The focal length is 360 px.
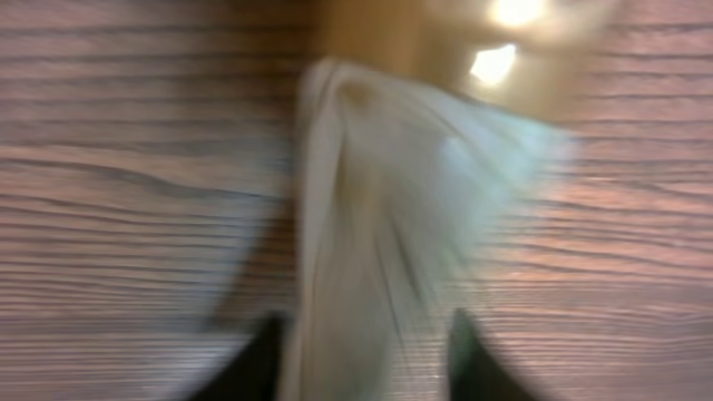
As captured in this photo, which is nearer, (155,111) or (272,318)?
(155,111)

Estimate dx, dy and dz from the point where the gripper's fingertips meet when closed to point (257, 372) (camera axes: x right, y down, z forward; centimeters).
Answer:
(-2.2, 0.5, -1.3)

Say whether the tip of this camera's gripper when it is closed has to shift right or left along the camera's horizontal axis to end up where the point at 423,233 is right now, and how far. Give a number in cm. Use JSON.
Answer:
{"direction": "right", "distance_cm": 2.7}

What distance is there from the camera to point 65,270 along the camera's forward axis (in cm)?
13.5

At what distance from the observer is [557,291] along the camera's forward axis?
16.9 centimetres

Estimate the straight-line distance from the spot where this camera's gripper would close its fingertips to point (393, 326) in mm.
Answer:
80

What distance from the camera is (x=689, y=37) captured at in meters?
0.120

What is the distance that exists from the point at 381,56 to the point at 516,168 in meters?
0.066

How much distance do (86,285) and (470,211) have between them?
0.501ft

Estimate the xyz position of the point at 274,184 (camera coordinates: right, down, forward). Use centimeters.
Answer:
(-3.0, -0.6, 12.8)

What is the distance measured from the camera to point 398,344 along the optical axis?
17.6 cm

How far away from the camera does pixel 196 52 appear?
0.106m

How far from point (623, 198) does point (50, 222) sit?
0.219 m

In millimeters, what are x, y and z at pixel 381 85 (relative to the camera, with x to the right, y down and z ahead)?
(7, -37, 115)

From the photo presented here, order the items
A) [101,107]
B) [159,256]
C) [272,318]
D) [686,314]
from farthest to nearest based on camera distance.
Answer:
[686,314] → [272,318] → [159,256] → [101,107]

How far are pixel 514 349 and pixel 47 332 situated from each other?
21.3 cm

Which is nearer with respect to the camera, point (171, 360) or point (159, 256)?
point (159, 256)

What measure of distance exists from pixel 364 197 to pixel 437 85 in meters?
0.046

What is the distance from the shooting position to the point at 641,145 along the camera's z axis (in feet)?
0.449

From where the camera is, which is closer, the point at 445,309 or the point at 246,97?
the point at 246,97

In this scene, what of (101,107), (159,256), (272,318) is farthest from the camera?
(272,318)

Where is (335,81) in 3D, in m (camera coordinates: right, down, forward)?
(-0.007, -0.038, 0.114)

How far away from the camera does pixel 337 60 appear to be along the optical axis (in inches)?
4.37

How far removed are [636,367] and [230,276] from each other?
230 millimetres

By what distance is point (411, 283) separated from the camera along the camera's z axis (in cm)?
15.8

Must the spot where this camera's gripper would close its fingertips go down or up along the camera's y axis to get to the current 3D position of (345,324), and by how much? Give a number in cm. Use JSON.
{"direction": "down", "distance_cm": 2.2}

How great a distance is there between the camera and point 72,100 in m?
0.108
